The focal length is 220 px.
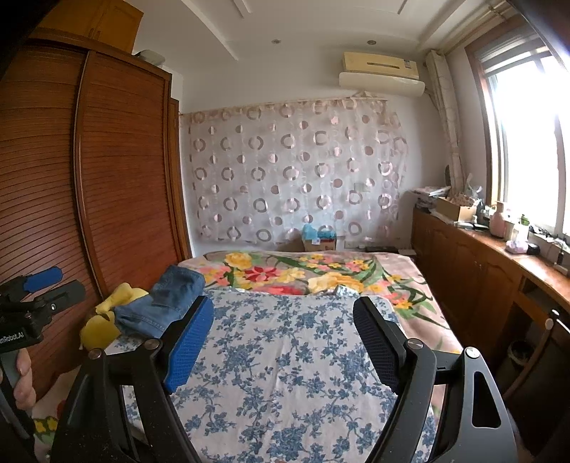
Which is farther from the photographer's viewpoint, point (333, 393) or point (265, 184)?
point (265, 184)

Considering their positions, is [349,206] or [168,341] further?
[349,206]

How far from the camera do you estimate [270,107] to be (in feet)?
5.987

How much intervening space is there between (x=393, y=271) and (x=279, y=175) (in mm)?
1354

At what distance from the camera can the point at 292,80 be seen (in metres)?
1.725

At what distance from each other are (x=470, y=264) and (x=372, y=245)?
3.524ft

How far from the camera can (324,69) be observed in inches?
64.80

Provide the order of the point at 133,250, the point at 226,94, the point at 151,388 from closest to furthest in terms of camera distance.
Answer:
the point at 151,388, the point at 133,250, the point at 226,94

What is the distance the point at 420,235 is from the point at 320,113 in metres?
1.500

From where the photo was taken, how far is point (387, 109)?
1695 mm

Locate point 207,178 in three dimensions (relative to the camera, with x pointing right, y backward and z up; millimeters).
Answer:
(-760, -2088, 661)

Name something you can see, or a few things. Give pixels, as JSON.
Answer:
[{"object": "pants", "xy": [160, 303]}]

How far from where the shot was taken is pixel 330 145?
1895 millimetres

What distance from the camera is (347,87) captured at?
167.8 centimetres

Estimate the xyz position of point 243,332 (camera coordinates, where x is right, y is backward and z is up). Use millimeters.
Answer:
(-72, -389, -167)

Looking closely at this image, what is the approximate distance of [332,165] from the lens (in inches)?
76.98

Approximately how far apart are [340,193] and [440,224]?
3.223ft

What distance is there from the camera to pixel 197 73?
1743 millimetres
